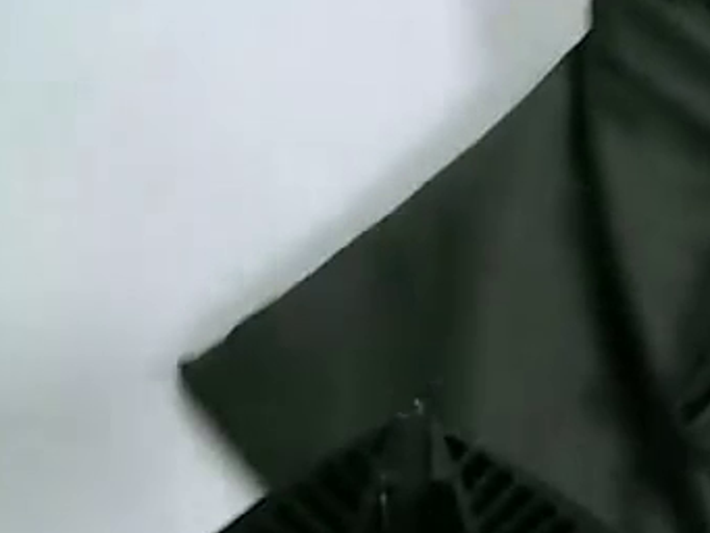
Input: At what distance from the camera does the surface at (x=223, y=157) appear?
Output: 0.253 meters or so.
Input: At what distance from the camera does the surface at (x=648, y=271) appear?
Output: 0.225 meters or so.
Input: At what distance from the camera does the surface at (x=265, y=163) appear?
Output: 0.251 meters or so.
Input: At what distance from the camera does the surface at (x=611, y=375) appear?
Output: 0.228 meters or so.
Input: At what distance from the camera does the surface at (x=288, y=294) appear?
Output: 0.247 meters or so.
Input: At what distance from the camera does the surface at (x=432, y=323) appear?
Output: 0.238 meters or so.
